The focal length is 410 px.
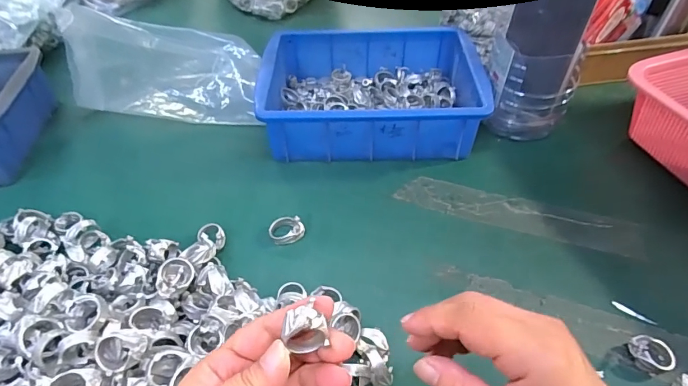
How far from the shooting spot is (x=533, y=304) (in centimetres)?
34.1

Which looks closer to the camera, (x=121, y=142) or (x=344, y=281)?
(x=344, y=281)

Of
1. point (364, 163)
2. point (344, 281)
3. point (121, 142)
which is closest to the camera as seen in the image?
point (344, 281)

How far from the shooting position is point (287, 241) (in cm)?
38.6

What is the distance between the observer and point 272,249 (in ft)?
1.268

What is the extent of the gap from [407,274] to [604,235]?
0.188 metres

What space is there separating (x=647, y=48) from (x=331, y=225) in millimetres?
452

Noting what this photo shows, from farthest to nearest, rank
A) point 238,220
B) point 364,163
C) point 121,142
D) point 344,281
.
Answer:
point 121,142 > point 364,163 > point 238,220 > point 344,281

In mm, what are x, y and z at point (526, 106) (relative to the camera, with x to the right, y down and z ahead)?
(205, -97, 462)

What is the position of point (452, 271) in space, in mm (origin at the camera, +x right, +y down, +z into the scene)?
(96, 69, 367)

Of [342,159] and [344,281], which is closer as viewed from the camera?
[344,281]

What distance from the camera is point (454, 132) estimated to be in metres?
0.426

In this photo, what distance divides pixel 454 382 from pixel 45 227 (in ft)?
1.269

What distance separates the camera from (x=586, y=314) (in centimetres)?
33.4

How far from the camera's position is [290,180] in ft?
1.469

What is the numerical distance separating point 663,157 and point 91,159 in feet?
2.061

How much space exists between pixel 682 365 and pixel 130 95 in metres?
0.653

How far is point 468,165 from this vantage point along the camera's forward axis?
1.484ft

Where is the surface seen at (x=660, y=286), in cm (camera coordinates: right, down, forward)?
(26.7, 7.9, 34.8)

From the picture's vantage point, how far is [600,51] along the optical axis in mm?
498

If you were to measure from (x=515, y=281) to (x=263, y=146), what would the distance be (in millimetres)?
304

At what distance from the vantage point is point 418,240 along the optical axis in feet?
1.282

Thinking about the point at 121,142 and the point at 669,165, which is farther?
the point at 121,142
